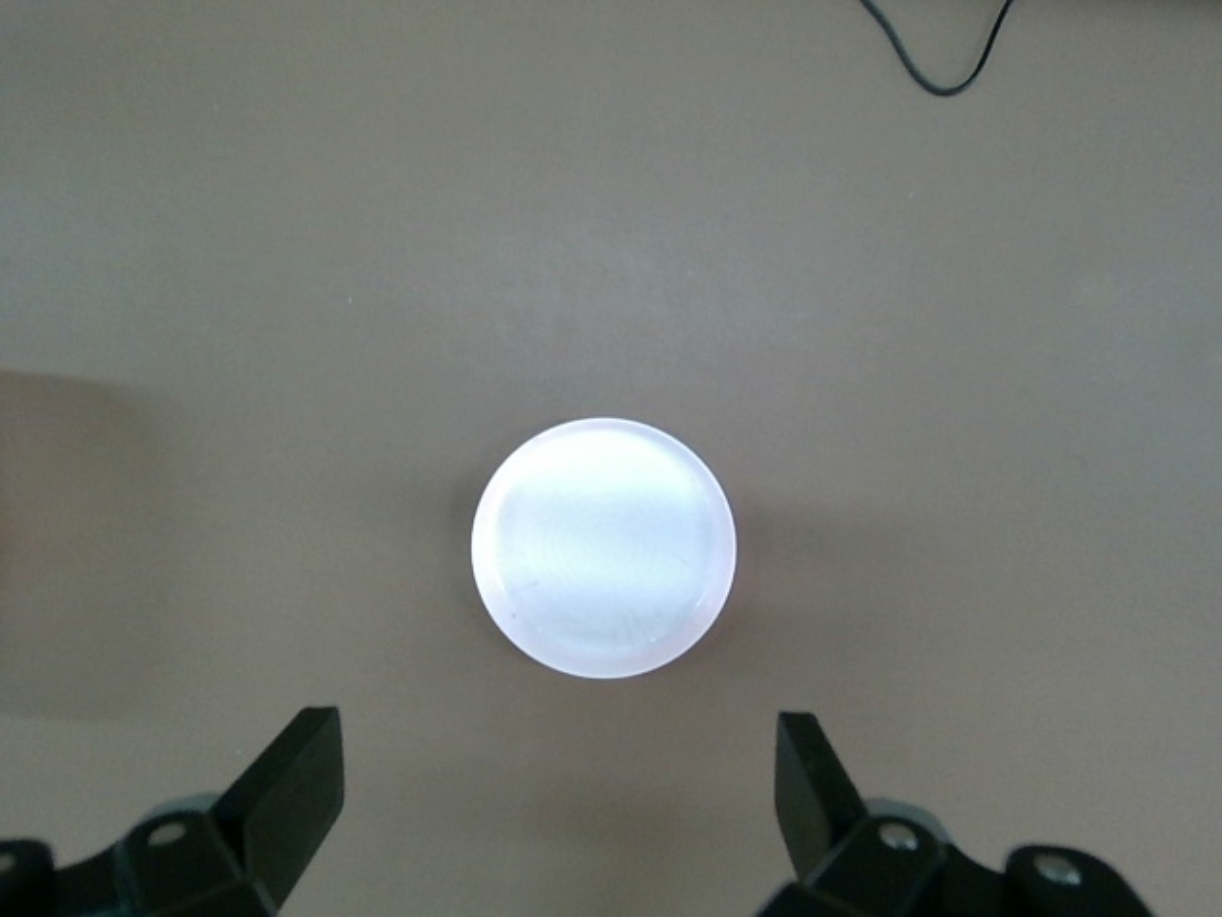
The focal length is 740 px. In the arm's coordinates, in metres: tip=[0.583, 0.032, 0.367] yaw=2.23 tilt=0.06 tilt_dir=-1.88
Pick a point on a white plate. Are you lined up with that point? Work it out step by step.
White plate: at (604, 524)
Spot straight below the gripper: (612, 511)
Offset right in the picture ≈ -0.006 m
Offset up in the picture ≈ -0.009 m
Picture right, in the arm's axes = (cos(yaw), sin(yaw)) = (cos(2.23), sin(2.23)) = (-0.612, 0.790)
Picture up, in the arm's axes = (-sin(yaw), cos(yaw)) = (-0.790, -0.612)
Move = offset right × picture right + offset up × picture up = -0.006 × (-0.612, 0.790) + (-0.009) × (-0.790, -0.612) = (0.011, 0.001) m
New position = tip + move = (0.583, 0.032) + (0.011, 0.001) = (0.594, 0.033) m
Length of the move = √(0.011² + 0.001²) = 0.011 m
Lined up (within 0.02 m)? 0.011 < 0.02, so yes
